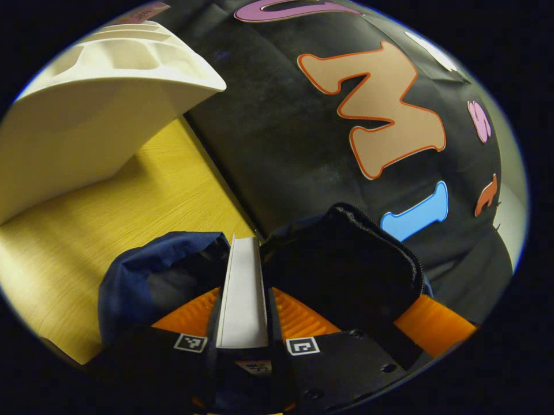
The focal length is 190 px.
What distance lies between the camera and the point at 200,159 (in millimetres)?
382

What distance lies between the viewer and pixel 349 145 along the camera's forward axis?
35.5cm

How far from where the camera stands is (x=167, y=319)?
0.070m

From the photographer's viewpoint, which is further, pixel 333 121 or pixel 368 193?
pixel 368 193

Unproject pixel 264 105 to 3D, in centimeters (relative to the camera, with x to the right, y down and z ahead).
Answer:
(-1.9, -24.0, 32.7)

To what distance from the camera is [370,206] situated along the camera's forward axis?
442mm

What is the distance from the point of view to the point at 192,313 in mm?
83

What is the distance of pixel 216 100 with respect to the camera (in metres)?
0.327

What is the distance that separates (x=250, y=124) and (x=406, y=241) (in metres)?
0.586

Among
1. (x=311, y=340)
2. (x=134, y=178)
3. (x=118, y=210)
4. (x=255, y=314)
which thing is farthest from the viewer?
(x=134, y=178)

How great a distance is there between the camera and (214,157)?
1.347 ft

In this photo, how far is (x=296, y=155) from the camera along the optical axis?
0.378m

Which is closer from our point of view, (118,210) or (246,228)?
(118,210)

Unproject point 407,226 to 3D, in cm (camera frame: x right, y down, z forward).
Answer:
(40.0, 6.2, 45.5)

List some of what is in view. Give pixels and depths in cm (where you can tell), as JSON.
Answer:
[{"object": "book", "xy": [242, 291], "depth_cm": 11.6}, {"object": "open schoolbag", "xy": [154, 276]}]

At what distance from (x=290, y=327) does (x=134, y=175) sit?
0.280m

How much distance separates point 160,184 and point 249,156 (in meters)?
0.208
